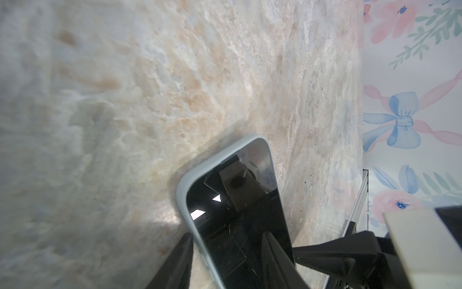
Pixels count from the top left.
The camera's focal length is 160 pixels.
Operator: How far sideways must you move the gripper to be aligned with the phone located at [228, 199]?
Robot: Roughly 2 mm to the right.
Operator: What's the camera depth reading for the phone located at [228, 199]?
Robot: Roughly 103 mm.
